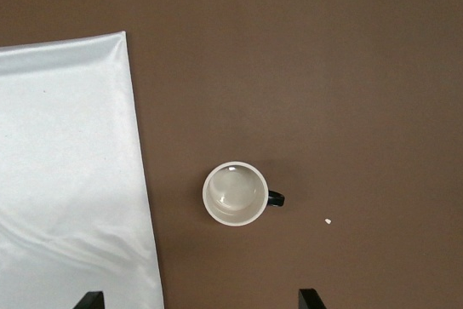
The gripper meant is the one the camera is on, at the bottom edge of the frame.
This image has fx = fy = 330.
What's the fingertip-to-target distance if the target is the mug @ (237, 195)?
40.0 centimeters
